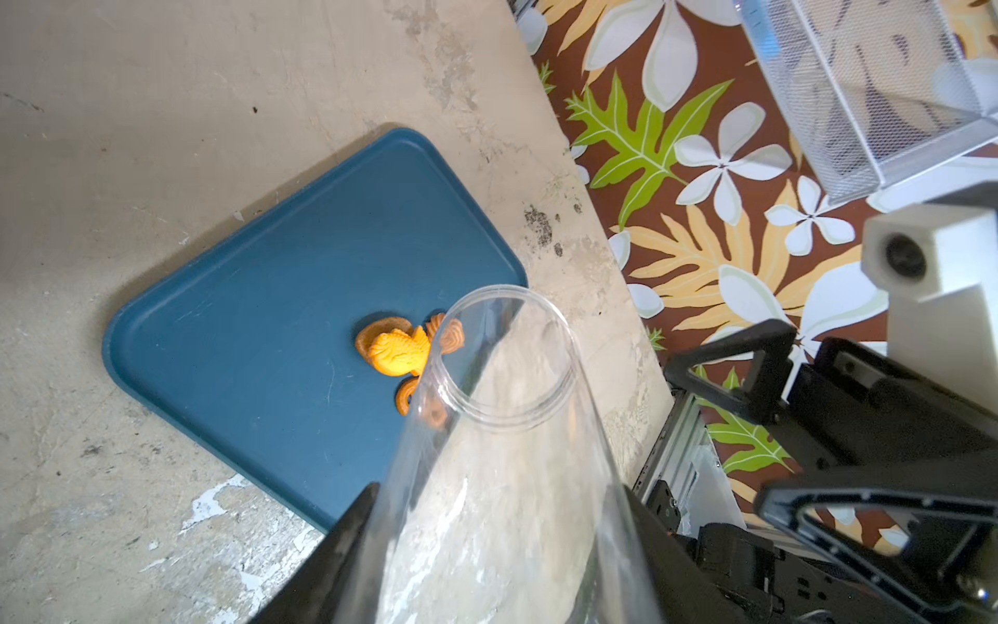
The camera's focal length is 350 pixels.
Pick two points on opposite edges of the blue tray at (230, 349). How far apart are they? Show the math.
True size ~ 30.6 cm
Edges: (199, 442), (468, 194)
Size in pixels = sqrt((468 - 199)**2 + (442 - 194)**2) = 366 px
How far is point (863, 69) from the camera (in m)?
0.390
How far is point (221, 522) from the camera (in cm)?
21.9
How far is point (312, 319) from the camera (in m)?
0.272
